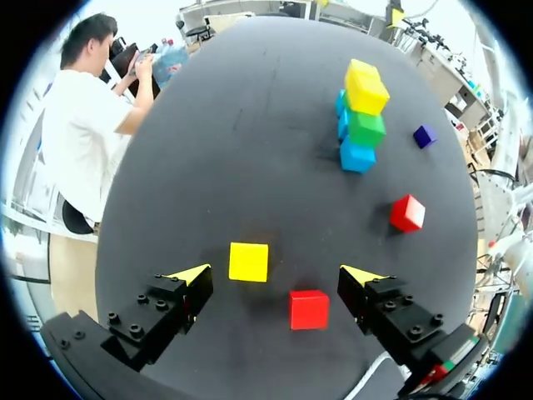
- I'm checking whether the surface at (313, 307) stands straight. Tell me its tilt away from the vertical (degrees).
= 88
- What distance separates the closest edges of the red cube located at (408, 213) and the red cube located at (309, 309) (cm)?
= 11.2
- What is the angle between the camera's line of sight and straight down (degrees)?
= 17
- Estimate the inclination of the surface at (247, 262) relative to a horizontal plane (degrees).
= 1
